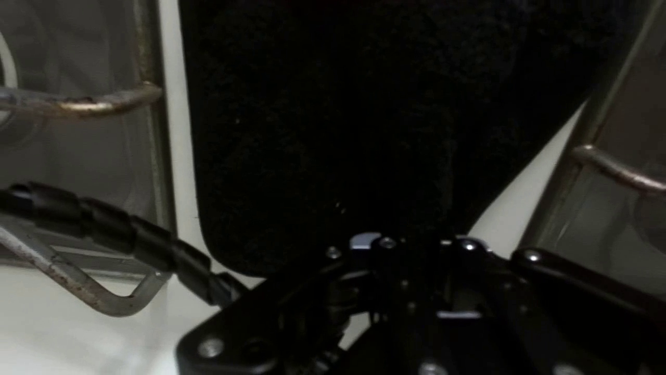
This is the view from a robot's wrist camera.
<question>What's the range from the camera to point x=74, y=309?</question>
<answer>9 inches</answer>
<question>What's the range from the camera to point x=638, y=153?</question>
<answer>7 inches</answer>
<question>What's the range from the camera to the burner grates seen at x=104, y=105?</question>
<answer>5 inches</answer>
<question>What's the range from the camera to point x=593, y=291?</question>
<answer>4 inches</answer>
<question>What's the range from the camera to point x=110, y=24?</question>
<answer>6 inches</answer>
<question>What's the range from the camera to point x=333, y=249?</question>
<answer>5 inches</answer>
